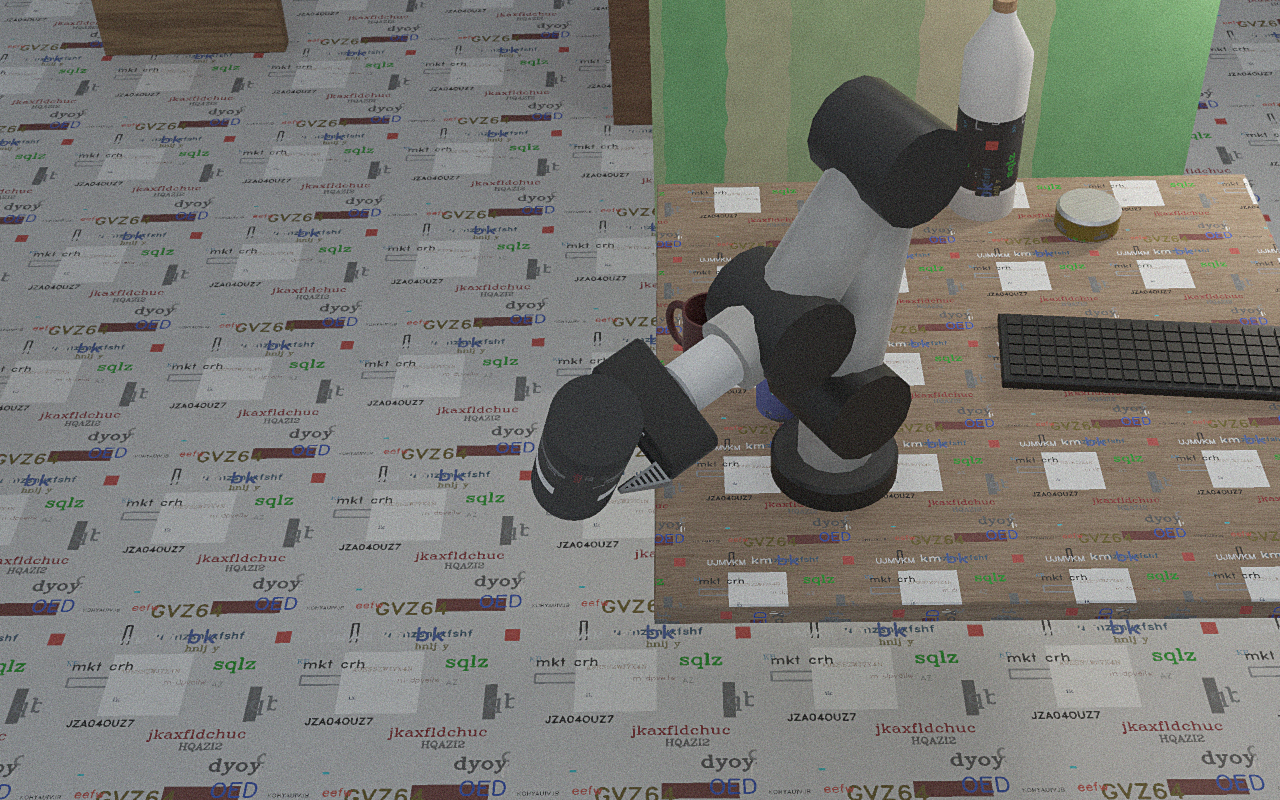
The distance between the lens and the can seen at (x=1087, y=215) is 2.28 metres.
Taking depth into account, the bottle seen at (x=585, y=446) and the keyboard seen at (x=1140, y=357) are 0.83 metres apart.
Along the camera's viewing axis, the point at (x=1052, y=167) is 2.73 metres out.
The camera sees the point at (x=1111, y=158) at a depth of 2.72 metres.
The point at (x=1146, y=354) lies at roughly 2.09 metres from the camera.
